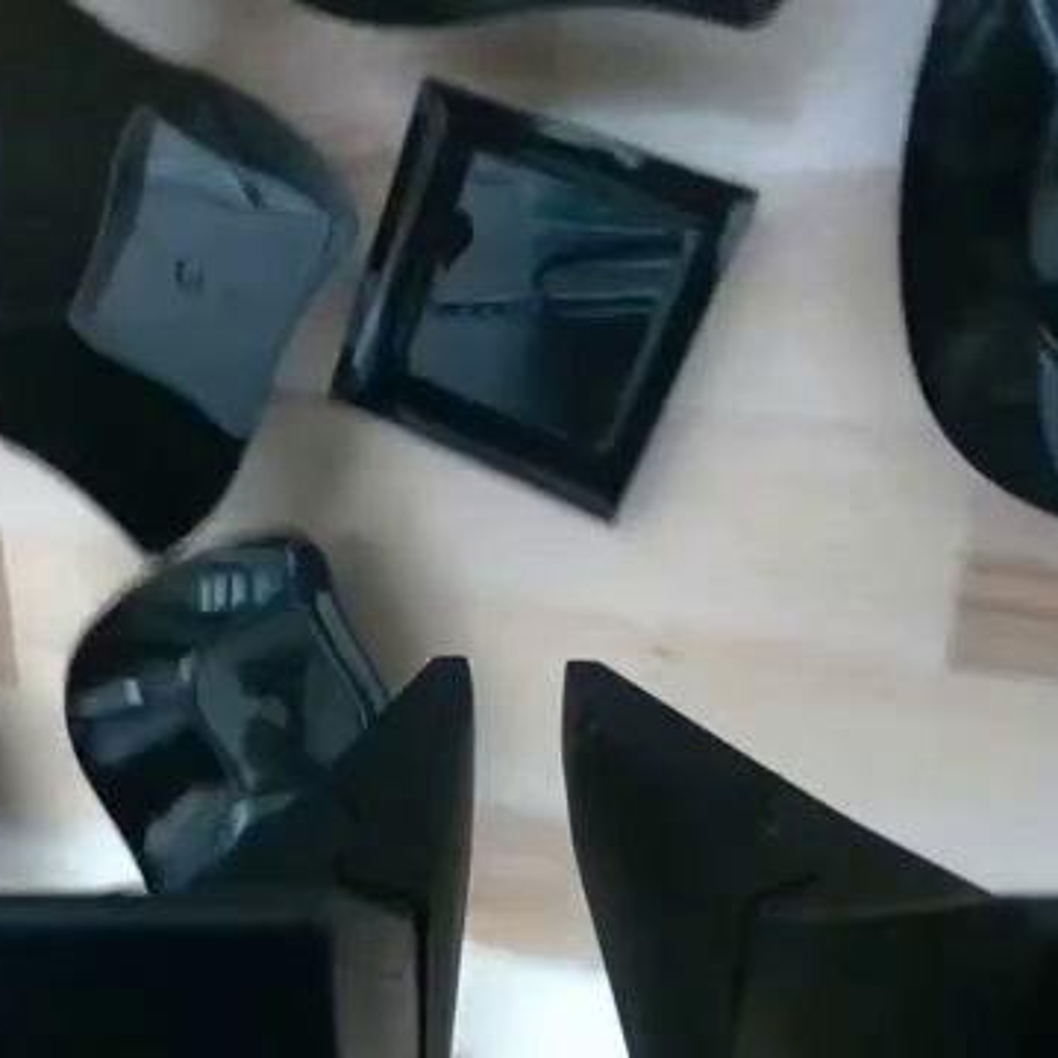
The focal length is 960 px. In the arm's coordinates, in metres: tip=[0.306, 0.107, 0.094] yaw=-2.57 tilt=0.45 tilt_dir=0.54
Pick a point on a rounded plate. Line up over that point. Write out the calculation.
Rounded plate: at (230, 686)
Going straight down, the gripper lands at: (686, 482)
Gap right in the image ~ -0.090 m
Gap up in the image ~ -0.051 m
Image right, in the arm's axes = (cos(yaw), sin(yaw)) = (cos(-2.57), sin(-2.57)) = (-0.841, -0.541)
Image up, in the arm's axes = (-sin(yaw), cos(yaw)) = (0.541, -0.841)
Move = gap right * image right + gap up * image up = -0.090 * (-0.841, -0.541) + (-0.051) * (0.541, -0.841) = (0.048, 0.092) m
Target = tip + move = (0.306, 0.107) + (0.048, 0.092) = (0.354, 0.199) m
Length of the move = sqrt(0.048**2 + 0.092**2) = 0.104 m
Lined up already (within 0.02 m)? 0.104 >= 0.02, so no
